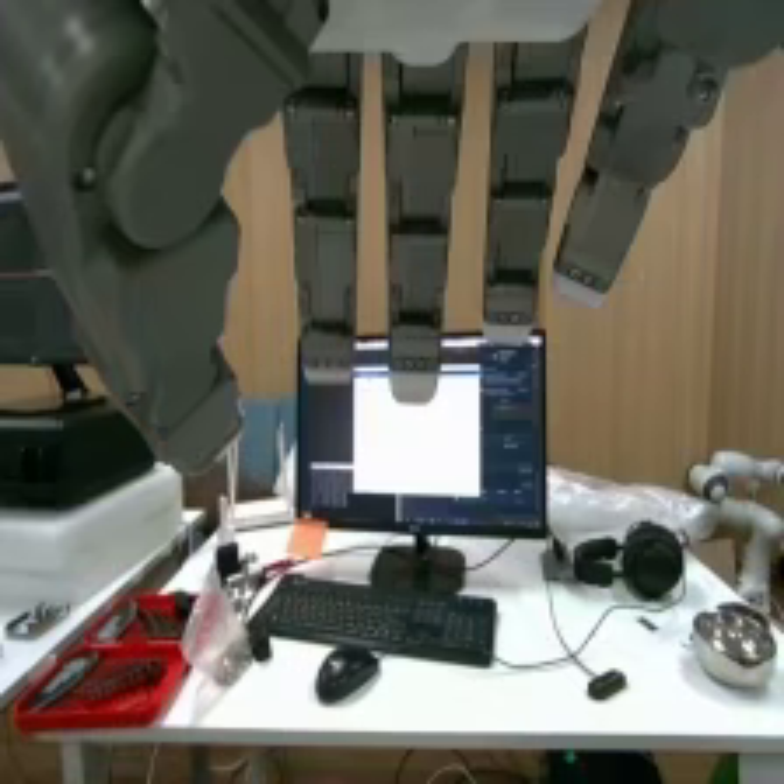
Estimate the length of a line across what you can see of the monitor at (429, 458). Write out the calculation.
Real size ~ 53.5 cm
Edge pixels: (299, 458), (544, 458)
Size in pixels = 544 - 299 = 245 px
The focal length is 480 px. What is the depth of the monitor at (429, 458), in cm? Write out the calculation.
Depth = focal length * real size / size in pixels = 480 * 53.5 / 245 = 104.8 cm
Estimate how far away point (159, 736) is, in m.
0.68
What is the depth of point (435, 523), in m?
1.03
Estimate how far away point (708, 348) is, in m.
2.51
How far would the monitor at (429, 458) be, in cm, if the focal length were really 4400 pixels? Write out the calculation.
Depth = focal length * real size / size in pixels = 4400 * 53.5 / 245 = 960.8 cm
